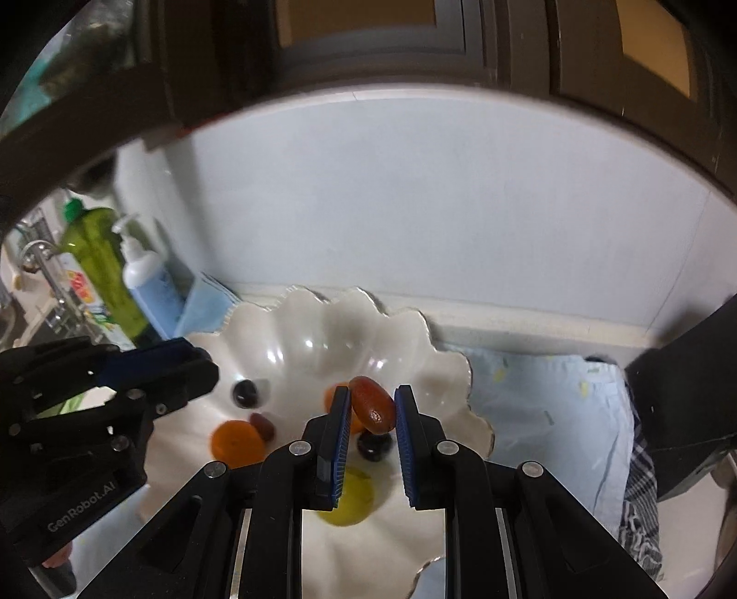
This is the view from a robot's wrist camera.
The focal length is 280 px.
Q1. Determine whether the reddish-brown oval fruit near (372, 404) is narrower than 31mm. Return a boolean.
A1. true

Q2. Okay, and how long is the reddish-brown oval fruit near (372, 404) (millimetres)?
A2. 29mm

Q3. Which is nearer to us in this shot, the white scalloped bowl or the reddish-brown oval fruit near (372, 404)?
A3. the reddish-brown oval fruit

